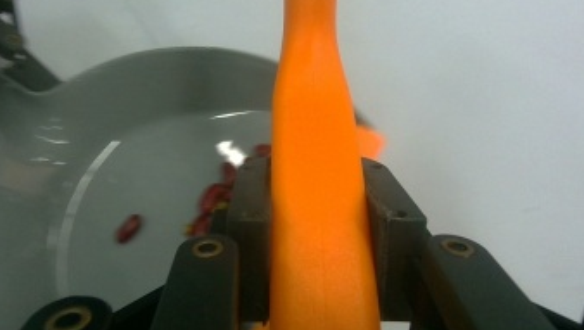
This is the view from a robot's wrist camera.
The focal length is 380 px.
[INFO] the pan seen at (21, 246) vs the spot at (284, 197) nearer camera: spot at (284, 197)
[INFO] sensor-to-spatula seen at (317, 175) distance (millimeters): 90
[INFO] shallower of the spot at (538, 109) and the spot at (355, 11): spot at (538, 109)
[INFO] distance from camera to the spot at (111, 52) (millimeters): 241
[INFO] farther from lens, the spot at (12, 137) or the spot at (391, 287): spot at (12, 137)
